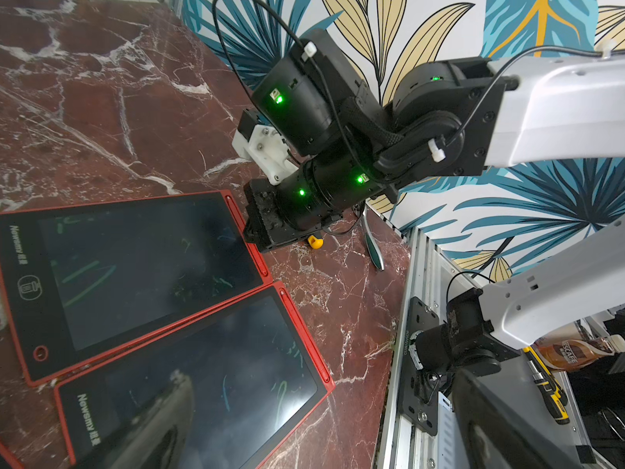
**Question:** how far till the fingertips are even with the writing tablet at (108, 272)
Report lengths in millimetres. Number only.
**Answer:** 146

**Question:** How far should you strafe to line up with the writing tablet at (108, 272) in millimetres? Number only. Use signs: + is left.
**Answer:** +204

